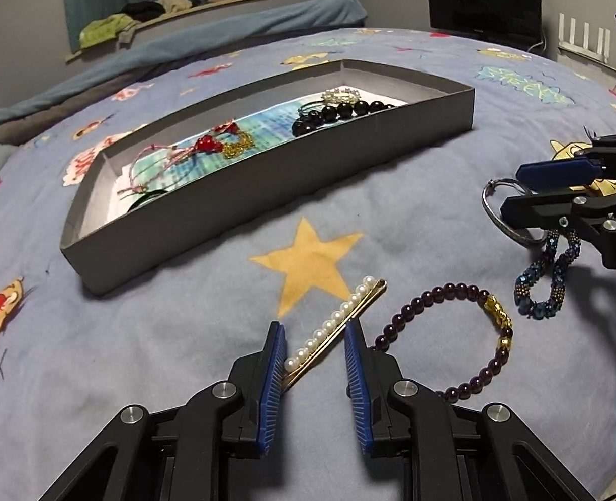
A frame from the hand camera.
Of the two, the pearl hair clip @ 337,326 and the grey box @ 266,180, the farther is the grey box.
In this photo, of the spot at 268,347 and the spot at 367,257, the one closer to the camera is the spot at 268,347.
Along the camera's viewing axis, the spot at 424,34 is 75.3 cm out.
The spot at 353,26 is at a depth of 110.5 cm.
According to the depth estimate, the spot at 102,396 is 9.8 cm from the camera.
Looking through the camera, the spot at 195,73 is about 73.3 cm away.
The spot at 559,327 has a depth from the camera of 10.3 cm.
